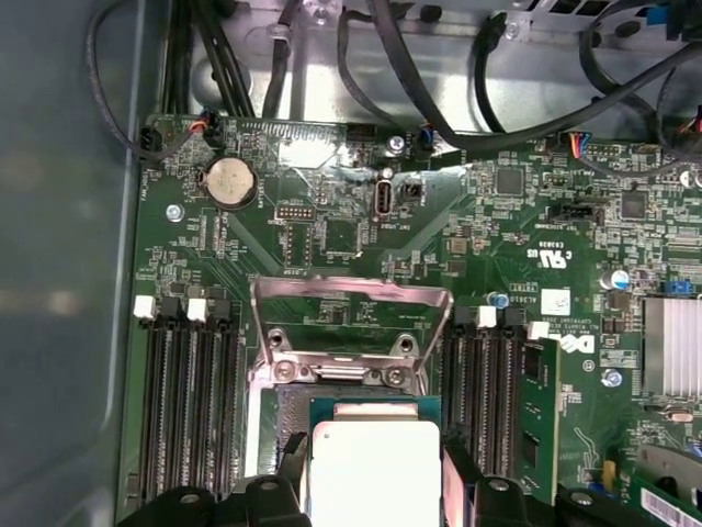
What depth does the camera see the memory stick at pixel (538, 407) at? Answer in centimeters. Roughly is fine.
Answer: 17
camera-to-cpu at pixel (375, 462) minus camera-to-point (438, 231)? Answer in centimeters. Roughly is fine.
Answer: -5
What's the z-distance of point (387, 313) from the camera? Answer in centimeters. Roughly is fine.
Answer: 19
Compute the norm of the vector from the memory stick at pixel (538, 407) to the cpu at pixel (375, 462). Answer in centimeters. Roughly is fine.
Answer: 7
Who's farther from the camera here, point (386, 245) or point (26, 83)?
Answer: point (386, 245)
